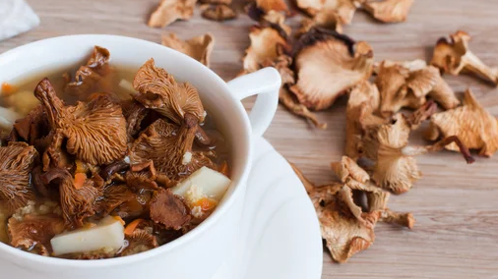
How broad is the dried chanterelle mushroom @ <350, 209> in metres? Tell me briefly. I'd put it at 0.031 metres.
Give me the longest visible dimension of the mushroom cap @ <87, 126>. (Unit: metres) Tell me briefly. Around 0.037 metres long.
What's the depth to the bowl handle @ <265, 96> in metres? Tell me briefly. Depth: 0.414 metres.
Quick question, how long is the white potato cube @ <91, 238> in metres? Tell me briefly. I'd put the white potato cube @ <91, 238> at 0.024 metres.
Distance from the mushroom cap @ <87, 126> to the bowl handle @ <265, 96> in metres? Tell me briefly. Best guess: 0.077 metres.
